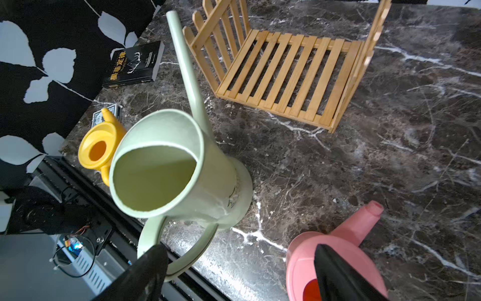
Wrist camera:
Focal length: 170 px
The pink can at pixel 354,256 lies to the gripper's right.
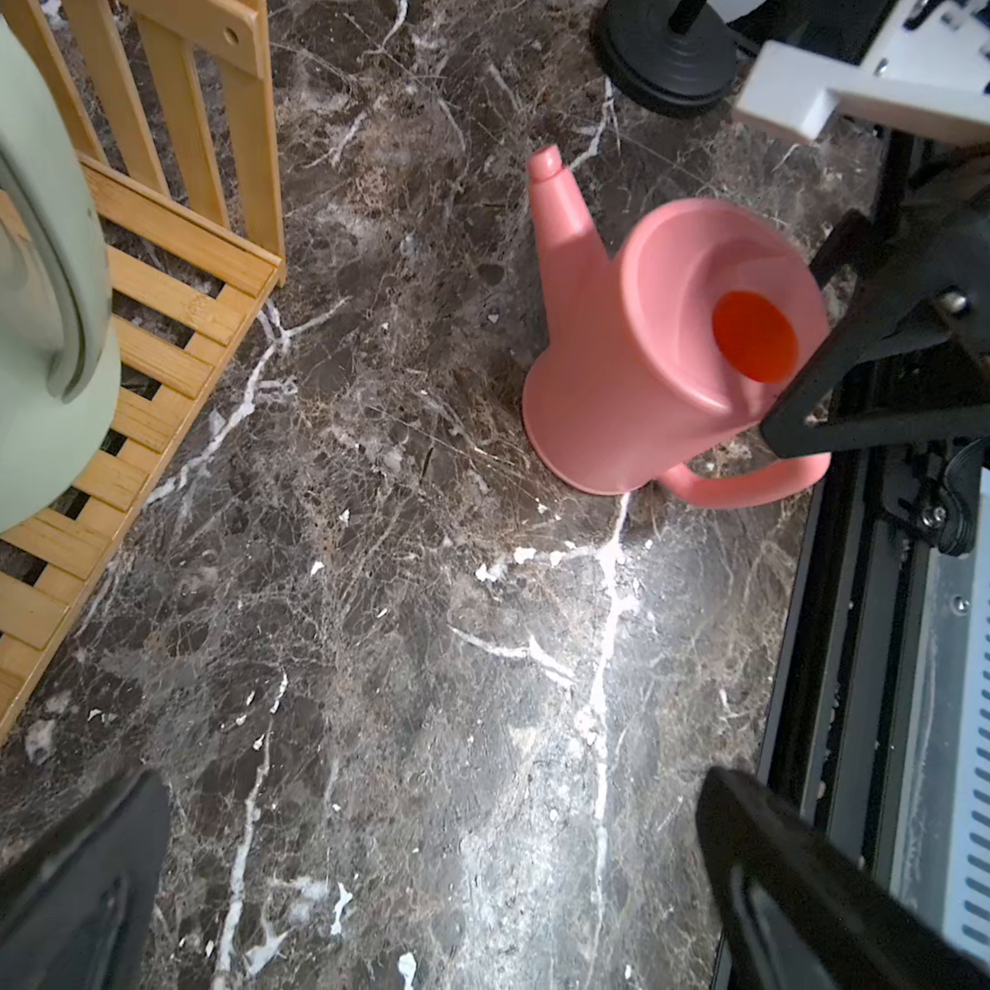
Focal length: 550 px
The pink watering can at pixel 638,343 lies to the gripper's right.
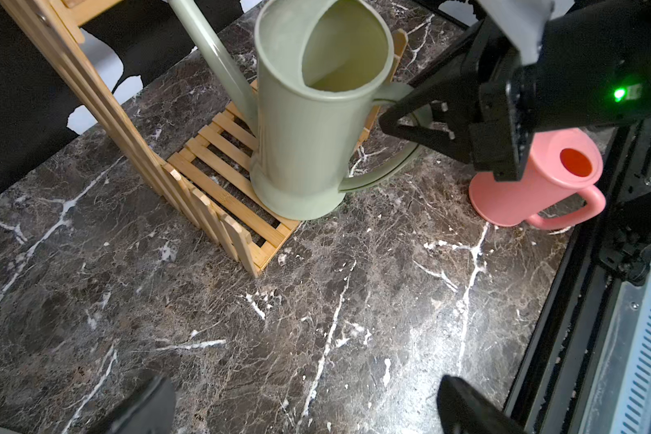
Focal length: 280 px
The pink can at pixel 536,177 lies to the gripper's right.
